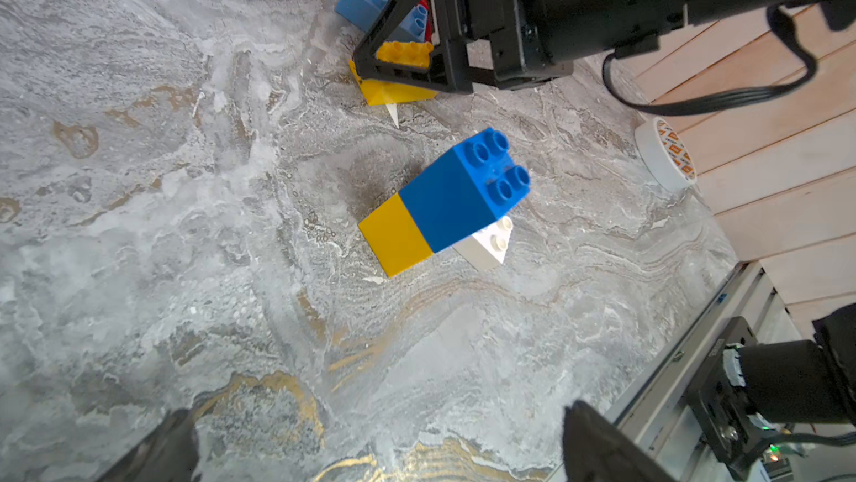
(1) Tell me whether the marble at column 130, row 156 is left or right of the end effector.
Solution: For the marble at column 130, row 156, it's left.
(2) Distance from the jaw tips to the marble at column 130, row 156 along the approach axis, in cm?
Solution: Still 8.1 cm.
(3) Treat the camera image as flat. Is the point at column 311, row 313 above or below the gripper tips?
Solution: The point at column 311, row 313 appears above the gripper tips in the camera image.
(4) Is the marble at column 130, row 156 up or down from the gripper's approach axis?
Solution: Move the gripper up.
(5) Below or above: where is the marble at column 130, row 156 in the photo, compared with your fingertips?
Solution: In the photo, the marble at column 130, row 156 is above the fingertips.
